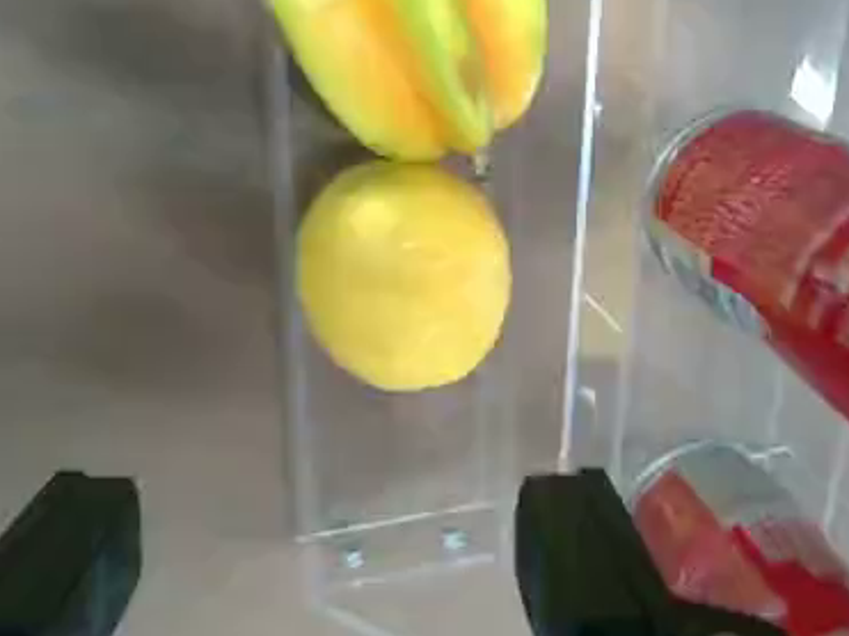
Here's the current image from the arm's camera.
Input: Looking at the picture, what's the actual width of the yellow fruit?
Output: 6.4 centimetres
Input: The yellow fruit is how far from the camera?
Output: 24.8 centimetres
